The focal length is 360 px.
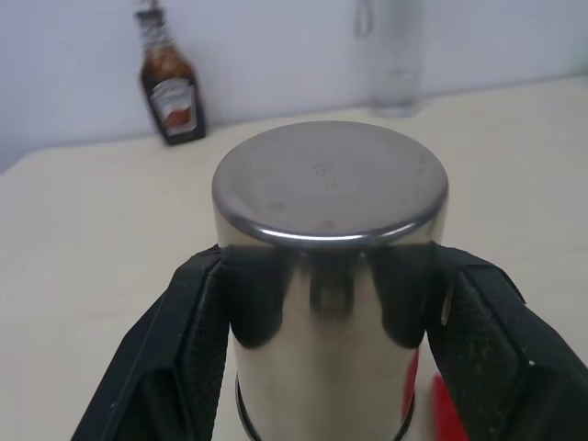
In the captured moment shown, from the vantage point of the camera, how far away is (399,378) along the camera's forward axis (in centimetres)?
9.3

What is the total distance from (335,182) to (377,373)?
0.153 ft

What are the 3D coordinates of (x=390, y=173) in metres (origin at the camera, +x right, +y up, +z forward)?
(0.023, 0.011, 0.085)

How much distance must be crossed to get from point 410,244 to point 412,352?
0.04 m

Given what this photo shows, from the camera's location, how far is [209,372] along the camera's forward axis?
73 millimetres

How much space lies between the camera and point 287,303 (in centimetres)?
7.4

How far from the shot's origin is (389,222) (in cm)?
6.9

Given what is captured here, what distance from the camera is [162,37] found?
0.47 m

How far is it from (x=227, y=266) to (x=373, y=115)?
502mm

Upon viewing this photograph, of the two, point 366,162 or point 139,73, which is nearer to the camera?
point 366,162

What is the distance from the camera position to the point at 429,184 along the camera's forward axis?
0.08 m

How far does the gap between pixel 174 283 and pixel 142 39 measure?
19.54 inches

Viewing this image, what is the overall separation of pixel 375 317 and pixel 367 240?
0.02m

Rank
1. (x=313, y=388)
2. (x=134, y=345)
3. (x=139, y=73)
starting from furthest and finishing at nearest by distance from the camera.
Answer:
(x=139, y=73), (x=313, y=388), (x=134, y=345)

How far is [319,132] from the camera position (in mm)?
105

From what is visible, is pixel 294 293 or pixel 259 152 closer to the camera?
pixel 294 293

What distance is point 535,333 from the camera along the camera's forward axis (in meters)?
0.06

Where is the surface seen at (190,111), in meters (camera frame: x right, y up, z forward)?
(-0.149, 0.159, 0.519)

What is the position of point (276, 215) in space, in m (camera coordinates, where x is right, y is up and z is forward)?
(-0.004, 0.001, 0.072)

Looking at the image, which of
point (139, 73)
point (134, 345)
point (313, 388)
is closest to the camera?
point (134, 345)

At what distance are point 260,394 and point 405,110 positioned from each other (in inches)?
20.26

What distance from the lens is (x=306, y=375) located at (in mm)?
84

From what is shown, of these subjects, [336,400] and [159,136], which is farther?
[159,136]
